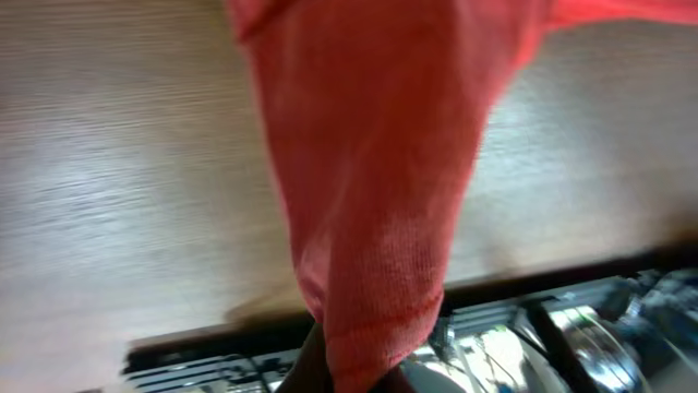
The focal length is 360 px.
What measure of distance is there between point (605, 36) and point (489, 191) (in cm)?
12.9

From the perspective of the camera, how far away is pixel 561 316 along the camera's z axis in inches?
16.80

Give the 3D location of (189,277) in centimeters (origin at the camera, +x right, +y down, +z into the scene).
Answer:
(-13.5, 6.7, 29.5)

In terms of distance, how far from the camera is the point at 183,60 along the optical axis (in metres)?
0.183

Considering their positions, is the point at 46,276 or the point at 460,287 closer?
the point at 46,276

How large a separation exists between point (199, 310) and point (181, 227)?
110 millimetres

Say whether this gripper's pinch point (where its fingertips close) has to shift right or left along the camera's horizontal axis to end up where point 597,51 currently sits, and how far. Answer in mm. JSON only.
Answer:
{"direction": "right", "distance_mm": 160}

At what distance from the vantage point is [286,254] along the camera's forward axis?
29.8cm

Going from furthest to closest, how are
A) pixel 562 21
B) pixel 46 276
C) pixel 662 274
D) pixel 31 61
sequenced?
pixel 662 274
pixel 46 276
pixel 562 21
pixel 31 61

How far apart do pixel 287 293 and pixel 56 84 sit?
23.3 centimetres

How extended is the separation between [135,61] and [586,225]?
40.1 centimetres

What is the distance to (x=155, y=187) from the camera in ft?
0.758

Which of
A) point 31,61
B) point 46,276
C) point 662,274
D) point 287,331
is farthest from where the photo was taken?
point 662,274

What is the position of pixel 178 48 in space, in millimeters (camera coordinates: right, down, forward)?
(-88, -76, 179)

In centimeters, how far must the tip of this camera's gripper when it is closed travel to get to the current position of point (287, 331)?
31.0

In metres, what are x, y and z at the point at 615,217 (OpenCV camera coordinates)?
(0.269, 0.021, 0.355)

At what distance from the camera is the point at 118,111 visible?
19.4 centimetres

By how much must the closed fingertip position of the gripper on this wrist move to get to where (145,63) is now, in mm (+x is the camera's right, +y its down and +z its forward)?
(-105, -102, 86)

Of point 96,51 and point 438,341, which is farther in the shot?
point 438,341

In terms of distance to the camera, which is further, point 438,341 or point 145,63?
point 438,341

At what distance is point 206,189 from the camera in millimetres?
239

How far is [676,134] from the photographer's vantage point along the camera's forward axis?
29.1 cm

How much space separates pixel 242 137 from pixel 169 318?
21.1cm

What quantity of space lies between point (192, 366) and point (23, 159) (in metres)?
0.246

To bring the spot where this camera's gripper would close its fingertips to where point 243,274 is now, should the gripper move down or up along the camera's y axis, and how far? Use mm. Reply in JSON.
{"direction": "down", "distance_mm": 33}

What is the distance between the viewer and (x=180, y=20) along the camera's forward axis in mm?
171

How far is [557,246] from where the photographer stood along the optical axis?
0.369m
